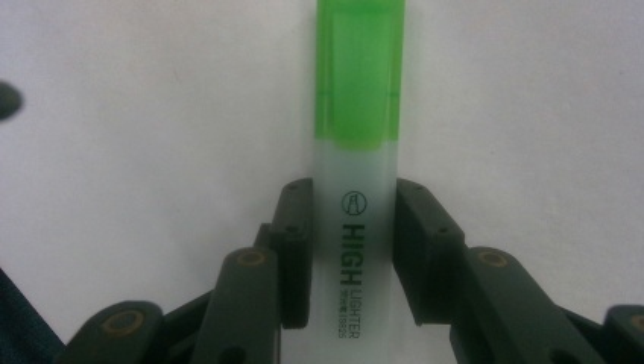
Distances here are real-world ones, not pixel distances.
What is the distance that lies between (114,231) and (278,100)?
7.4 cm

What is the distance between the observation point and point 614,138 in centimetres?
10.4

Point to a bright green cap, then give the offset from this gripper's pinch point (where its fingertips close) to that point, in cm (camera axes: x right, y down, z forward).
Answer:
(359, 85), offset (0.0, -3.2, -3.3)

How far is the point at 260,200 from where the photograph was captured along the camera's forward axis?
0.368ft

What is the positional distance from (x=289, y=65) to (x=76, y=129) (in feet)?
0.243

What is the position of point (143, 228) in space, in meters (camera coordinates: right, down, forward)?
(-0.062, 0.016, 0.115)

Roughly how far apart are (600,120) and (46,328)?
207 millimetres

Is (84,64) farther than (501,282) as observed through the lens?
Yes

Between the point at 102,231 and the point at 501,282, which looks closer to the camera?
the point at 501,282

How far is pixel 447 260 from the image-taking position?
2.83 inches

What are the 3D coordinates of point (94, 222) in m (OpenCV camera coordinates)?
(-0.079, 0.014, 0.115)

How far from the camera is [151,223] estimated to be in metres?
0.115

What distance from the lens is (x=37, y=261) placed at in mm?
119

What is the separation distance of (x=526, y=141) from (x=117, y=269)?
0.482 ft

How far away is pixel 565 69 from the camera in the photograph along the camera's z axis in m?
0.100

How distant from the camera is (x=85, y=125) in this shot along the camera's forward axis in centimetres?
10.8

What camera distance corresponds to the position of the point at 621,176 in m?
0.106

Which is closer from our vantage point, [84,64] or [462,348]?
[462,348]
